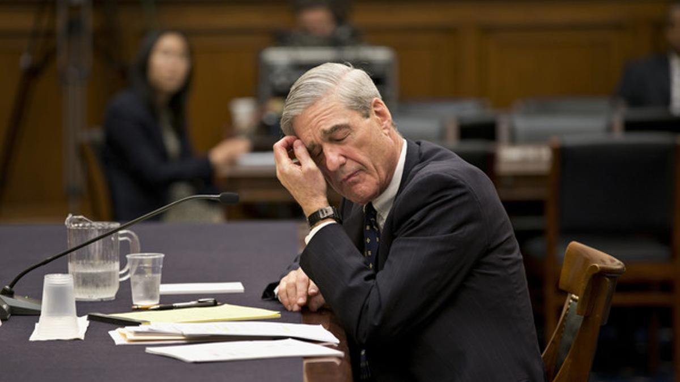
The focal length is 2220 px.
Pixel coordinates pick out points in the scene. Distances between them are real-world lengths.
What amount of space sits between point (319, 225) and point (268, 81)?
8.34m

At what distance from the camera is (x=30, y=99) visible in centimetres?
1620

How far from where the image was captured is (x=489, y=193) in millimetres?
4219

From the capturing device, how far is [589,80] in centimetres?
1666

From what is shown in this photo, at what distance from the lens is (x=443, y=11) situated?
54.0 feet

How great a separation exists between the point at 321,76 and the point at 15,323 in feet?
2.57

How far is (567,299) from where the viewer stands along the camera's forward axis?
495 centimetres

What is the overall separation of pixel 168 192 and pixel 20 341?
649 centimetres

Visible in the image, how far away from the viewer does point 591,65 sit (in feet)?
54.5

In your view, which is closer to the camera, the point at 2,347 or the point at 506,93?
the point at 2,347

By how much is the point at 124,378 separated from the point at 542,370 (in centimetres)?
127

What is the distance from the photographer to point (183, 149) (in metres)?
10.6

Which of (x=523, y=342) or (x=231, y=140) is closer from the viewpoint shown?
(x=523, y=342)

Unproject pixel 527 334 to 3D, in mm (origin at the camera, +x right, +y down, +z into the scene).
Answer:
(352, 269, 4172)

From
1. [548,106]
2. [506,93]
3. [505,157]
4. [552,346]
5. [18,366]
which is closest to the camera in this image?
[18,366]

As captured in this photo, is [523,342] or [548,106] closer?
[523,342]

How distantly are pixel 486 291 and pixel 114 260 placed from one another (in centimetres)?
84

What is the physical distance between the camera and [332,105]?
430 cm

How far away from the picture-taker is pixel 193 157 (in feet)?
35.1

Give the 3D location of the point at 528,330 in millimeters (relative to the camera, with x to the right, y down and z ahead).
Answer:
(356, 264, 4187)

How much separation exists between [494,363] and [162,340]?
0.65 meters

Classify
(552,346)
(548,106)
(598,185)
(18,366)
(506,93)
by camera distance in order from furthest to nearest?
(506,93)
(548,106)
(598,185)
(552,346)
(18,366)

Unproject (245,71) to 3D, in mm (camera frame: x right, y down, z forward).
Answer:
(-706, -893, 16516)
